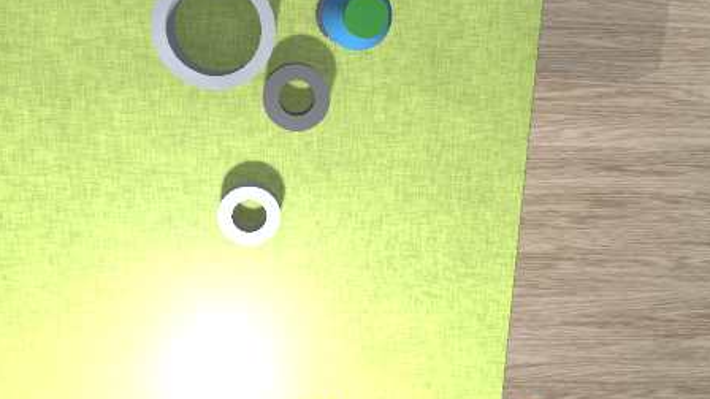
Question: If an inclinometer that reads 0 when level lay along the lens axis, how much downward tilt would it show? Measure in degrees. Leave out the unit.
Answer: 72

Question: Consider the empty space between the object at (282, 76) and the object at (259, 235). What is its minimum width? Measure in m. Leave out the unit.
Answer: 0.06

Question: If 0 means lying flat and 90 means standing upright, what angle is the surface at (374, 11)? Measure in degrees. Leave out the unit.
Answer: 0

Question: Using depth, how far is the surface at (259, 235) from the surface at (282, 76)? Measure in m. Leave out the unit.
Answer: 0.15

